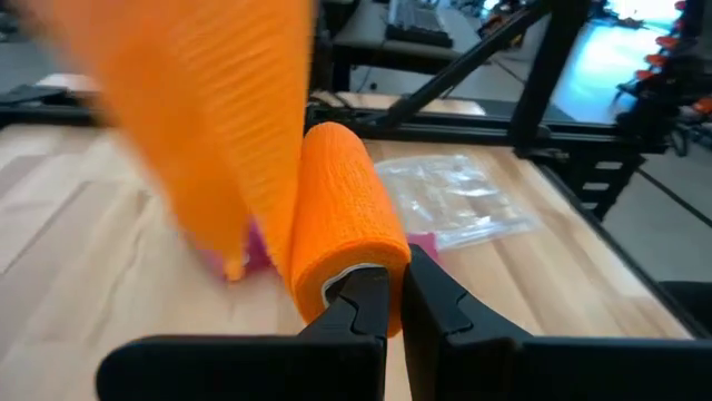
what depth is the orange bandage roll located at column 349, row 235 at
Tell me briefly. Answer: I'd estimate 9.3 cm.
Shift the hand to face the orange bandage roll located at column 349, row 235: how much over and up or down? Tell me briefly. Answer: 1.2 cm to the left and 1.6 cm up.
